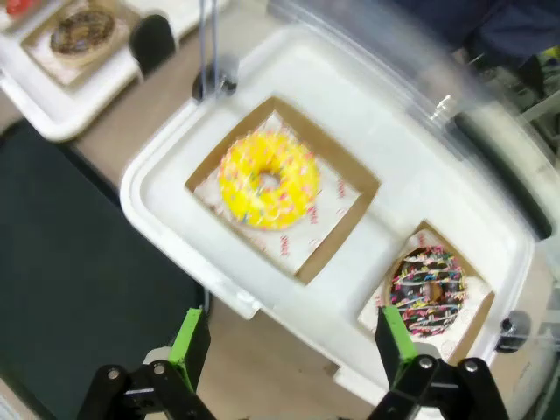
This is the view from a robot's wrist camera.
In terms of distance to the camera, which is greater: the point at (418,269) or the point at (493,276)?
The point at (493,276)

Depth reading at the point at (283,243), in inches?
11.9 inches

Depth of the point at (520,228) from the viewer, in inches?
13.9 inches

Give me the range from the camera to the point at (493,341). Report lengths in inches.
11.7 inches

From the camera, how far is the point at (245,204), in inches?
10.8 inches

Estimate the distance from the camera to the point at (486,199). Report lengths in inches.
14.0 inches

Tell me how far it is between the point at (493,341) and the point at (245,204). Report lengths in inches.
13.0 inches

